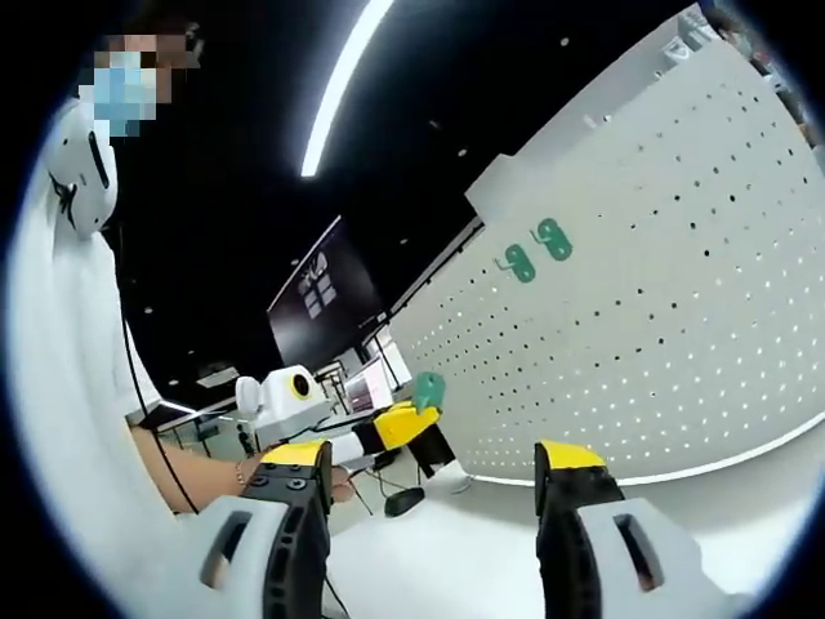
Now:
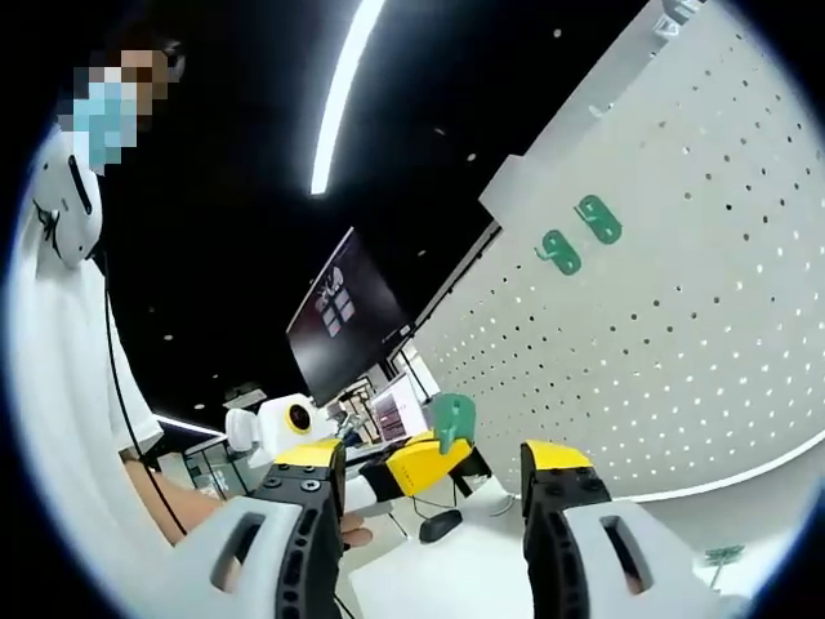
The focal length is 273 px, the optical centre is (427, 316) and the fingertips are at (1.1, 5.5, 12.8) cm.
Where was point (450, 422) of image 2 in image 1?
[425, 392]
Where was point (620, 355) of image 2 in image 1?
[584, 348]
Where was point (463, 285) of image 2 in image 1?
[441, 277]
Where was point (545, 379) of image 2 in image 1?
[507, 368]
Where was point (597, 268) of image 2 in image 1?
[551, 279]
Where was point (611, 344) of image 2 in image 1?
[575, 338]
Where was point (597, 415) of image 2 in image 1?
[557, 402]
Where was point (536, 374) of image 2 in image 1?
[498, 363]
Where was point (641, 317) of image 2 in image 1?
[603, 314]
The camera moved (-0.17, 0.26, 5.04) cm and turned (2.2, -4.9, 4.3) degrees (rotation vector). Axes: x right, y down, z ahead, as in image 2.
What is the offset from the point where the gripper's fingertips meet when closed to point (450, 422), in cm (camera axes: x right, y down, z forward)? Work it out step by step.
In image 1: (425, 392)
Lens distortion: too large to triangulate
Depth by eye ≈ 16.1 cm
Right of the camera ≈ 1.4 cm
Down from the camera ≈ 6.6 cm
Offset = (right, down, depth) − fingertips = (1.4, 6.6, 16.1) − (1.1, 5.5, 12.8) = (0.3, 1.1, 3.3) cm
Would closing now pinch that exact spot? no
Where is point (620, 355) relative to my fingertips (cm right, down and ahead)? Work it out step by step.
In image 1: (584, 348)
Lens distortion: too large to triangulate
Depth by eye ≈ 20.6 cm
Right of the camera ≈ 17.9 cm
Down from the camera ≈ 3.6 cm
Offset = (right, down, depth) − fingertips = (17.9, 3.6, 20.6) − (1.1, 5.5, 12.8) = (16.8, -1.9, 7.8) cm
Would closing now pinch that exact spot? no
